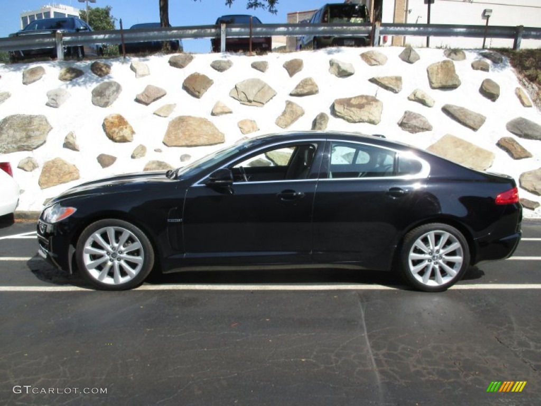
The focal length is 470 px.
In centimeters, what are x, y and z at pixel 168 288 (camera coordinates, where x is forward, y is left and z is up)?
(450, 99, -83)

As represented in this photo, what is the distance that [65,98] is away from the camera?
9664mm

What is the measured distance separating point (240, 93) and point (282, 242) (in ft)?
20.2

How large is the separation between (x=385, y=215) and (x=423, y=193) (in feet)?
1.37

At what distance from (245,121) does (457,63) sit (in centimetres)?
479

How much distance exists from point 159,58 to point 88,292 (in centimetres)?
741

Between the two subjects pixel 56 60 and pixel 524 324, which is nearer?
pixel 524 324

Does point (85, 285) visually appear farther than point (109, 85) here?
No

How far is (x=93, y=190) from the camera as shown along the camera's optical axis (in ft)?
14.5

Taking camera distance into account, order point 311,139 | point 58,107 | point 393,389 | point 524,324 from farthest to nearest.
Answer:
point 58,107
point 311,139
point 524,324
point 393,389

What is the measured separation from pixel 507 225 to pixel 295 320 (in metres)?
2.27

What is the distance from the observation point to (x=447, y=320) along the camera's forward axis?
12.6 feet

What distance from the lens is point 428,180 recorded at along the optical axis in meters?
4.40

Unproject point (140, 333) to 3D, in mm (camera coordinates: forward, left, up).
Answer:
(3572, 996, -1000)

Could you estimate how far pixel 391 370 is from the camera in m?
3.07

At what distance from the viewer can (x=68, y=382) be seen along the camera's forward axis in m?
2.92

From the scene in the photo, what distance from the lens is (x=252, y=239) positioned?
431 cm

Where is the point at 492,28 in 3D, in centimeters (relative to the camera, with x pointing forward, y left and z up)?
(1054, -500, 393)

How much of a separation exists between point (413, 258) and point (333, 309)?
37.5 inches

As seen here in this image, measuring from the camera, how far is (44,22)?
13.9 metres

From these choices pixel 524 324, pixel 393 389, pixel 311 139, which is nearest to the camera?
pixel 393 389

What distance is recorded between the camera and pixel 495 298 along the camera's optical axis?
14.2 feet
